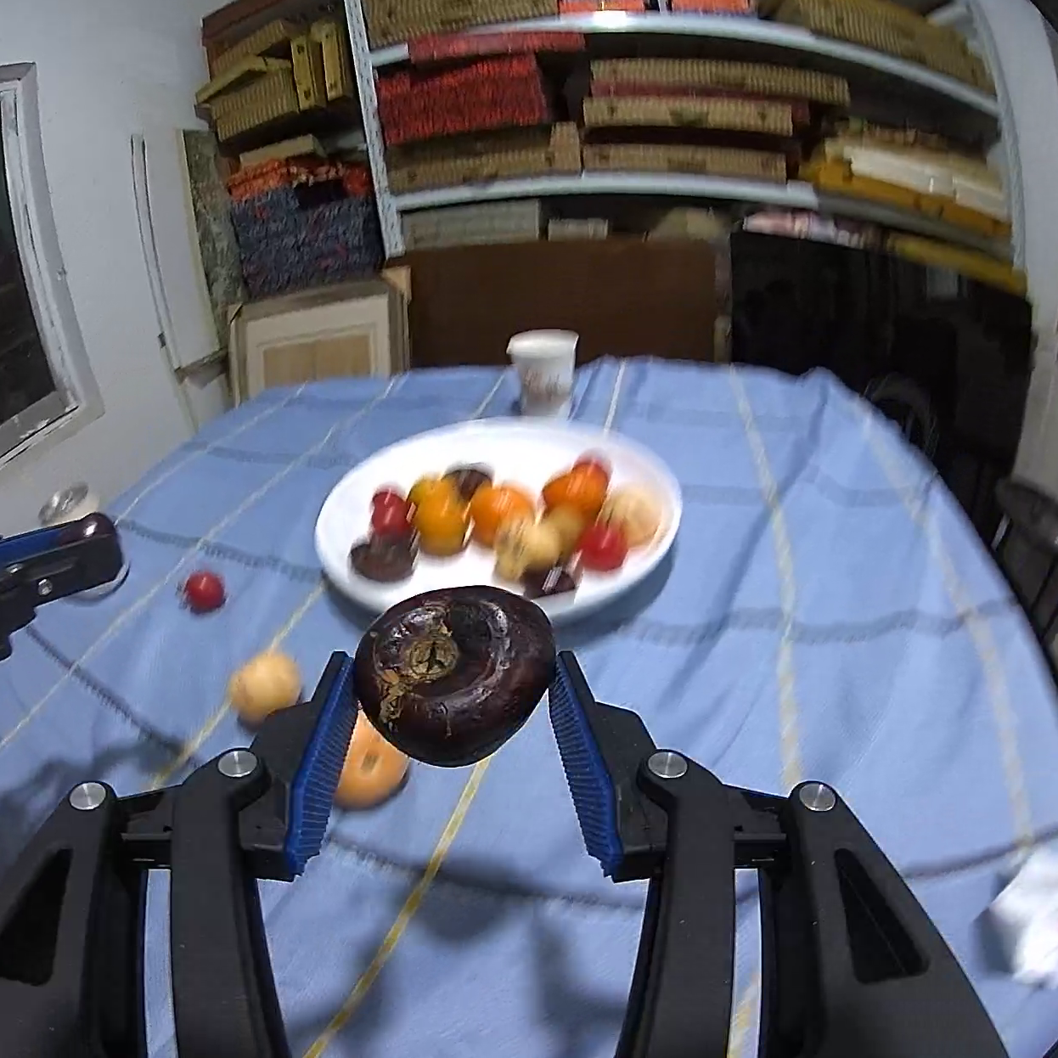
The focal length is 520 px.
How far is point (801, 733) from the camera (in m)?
0.206
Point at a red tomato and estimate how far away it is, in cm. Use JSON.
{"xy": [600, 546], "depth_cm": 31.1}
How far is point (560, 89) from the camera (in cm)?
99.8
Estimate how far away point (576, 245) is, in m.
1.164
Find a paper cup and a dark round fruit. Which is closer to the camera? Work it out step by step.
Paper cup: pixel (543, 354), depth ~ 50.7 cm
Dark round fruit: pixel (453, 668), depth ~ 10.8 cm
Comparison: 10.8 < 50.7
Answer: dark round fruit
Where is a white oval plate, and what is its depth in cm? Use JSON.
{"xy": [525, 450], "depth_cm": 45.4}
